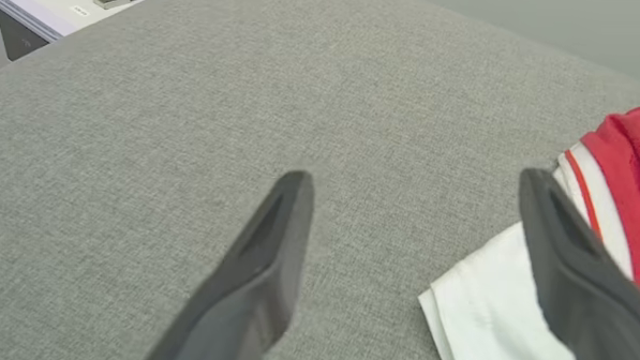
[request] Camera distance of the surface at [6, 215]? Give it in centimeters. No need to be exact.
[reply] Depth: 23 centimeters.
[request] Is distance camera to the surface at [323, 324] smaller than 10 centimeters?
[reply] no
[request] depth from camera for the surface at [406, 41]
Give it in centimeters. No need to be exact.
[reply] Depth: 37 centimeters.
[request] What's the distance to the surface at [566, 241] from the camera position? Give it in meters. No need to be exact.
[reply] About 0.08 meters.
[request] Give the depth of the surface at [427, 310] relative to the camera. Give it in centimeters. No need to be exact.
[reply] Depth: 20 centimeters.
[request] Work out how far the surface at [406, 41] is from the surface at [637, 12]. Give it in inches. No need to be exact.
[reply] ~15 inches
